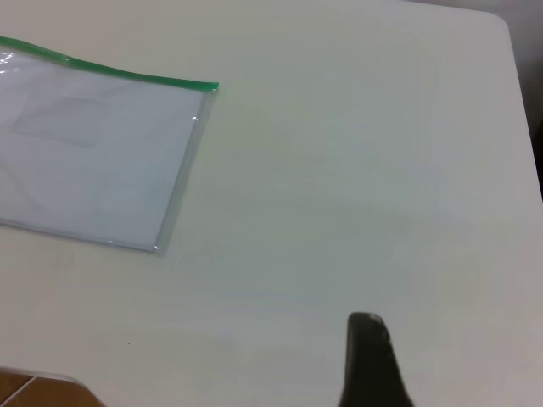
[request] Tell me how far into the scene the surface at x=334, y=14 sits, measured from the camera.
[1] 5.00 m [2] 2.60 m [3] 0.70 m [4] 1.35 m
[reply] [3]
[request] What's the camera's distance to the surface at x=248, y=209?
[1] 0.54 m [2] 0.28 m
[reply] [1]
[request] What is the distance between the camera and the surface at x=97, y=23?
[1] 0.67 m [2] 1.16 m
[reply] [1]
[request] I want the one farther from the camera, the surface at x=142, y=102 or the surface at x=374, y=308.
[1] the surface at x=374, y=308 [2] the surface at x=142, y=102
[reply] [2]
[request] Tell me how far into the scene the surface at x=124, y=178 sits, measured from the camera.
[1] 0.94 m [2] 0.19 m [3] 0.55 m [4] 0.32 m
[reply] [3]
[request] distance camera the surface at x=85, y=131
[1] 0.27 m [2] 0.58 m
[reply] [2]
